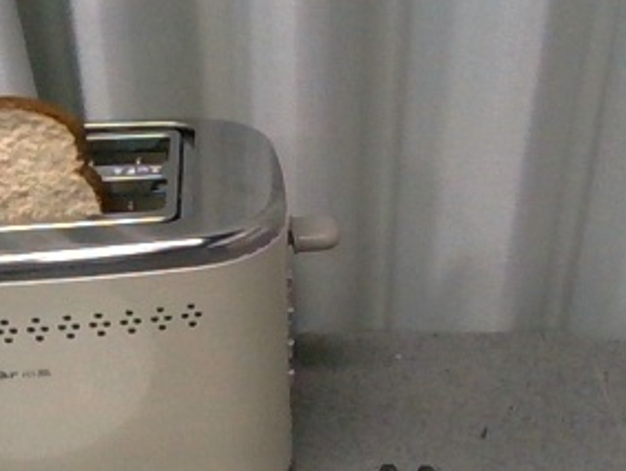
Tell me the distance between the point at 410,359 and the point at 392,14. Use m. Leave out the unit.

0.233

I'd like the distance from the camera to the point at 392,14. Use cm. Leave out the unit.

58.4

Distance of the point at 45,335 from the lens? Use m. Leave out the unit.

0.384

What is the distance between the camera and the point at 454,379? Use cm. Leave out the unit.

59.1

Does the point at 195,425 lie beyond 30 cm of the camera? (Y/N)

Y

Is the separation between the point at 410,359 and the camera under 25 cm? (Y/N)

N

